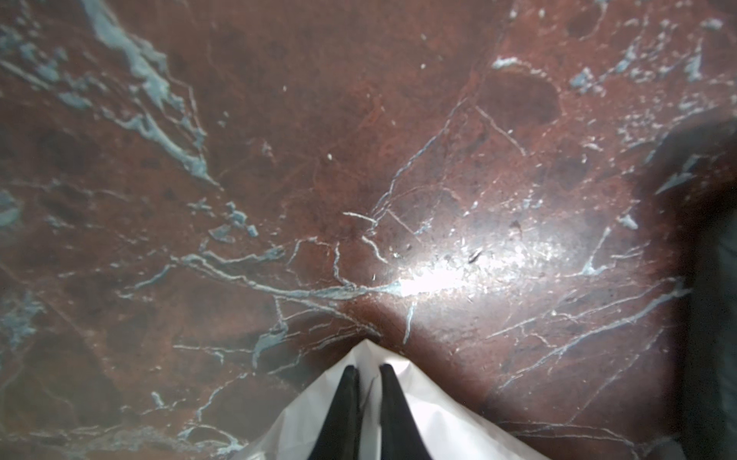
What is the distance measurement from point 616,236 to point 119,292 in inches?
8.09

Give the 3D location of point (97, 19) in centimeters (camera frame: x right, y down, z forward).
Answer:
(-8.0, -5.8, 7.6)

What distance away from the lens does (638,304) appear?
117 mm

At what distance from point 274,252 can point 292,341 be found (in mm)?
42

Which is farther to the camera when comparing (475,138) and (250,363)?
(250,363)

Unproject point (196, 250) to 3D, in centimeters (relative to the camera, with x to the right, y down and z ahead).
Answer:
(-6.7, 0.8, 10.1)

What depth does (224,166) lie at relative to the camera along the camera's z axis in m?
0.091

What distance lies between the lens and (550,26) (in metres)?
0.080

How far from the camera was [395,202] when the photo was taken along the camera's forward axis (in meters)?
0.097

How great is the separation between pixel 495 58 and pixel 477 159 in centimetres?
3.0

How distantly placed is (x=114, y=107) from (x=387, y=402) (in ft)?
0.399

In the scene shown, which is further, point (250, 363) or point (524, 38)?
point (250, 363)

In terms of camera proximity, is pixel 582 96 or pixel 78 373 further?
pixel 78 373

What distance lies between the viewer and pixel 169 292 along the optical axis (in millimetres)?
107

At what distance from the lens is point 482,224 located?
0.332 ft

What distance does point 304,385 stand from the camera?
0.126m

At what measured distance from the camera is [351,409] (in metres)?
0.072
